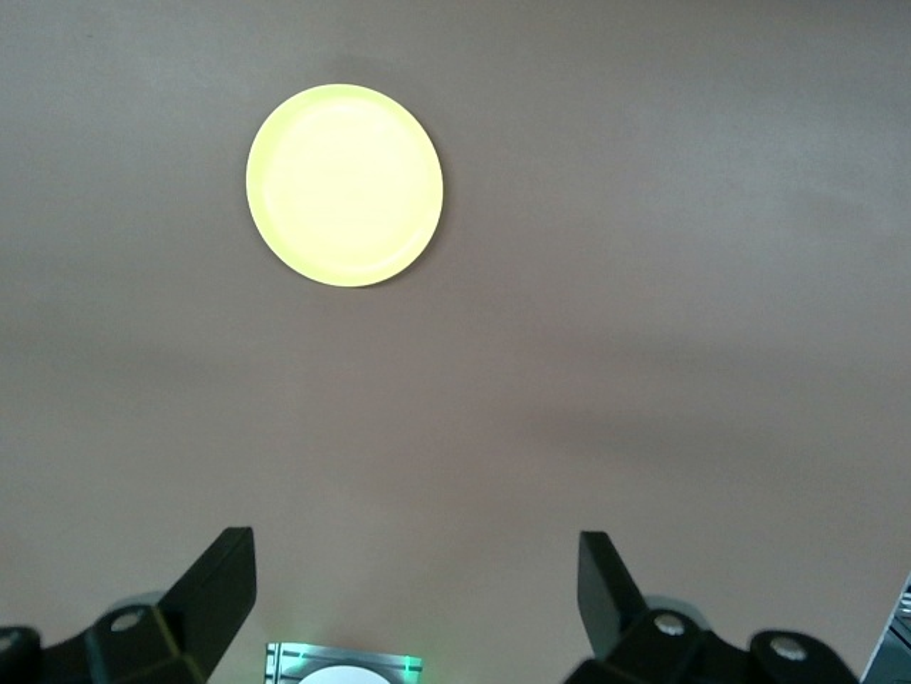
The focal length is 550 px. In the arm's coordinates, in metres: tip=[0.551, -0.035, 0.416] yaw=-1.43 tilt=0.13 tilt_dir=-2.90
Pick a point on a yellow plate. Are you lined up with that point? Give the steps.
Yellow plate: pixel (343, 164)
Going straight down, the gripper lands at: (438, 302)
Gap right in the picture ≈ -0.089 m
Gap up in the picture ≈ 0.137 m
Picture right, in the arm's axes = (cos(yaw), sin(yaw)) = (cos(-1.43), sin(-1.43)) = (0.140, -0.990)
Picture up, in the arm's axes = (-sin(yaw), cos(yaw)) = (0.990, 0.140)
Move = gap right × picture right + gap up × picture up = -0.089 × (0.140, -0.990) + 0.137 × (0.990, 0.140) = (0.123, 0.107) m
New position = tip + move = (0.551, -0.035) + (0.123, 0.107) = (0.674, 0.072) m
Distance to move = √(0.123² + 0.107²) = 0.163 m
Lined up (within 0.02 m)? 0.163 ≥ 0.02, so no
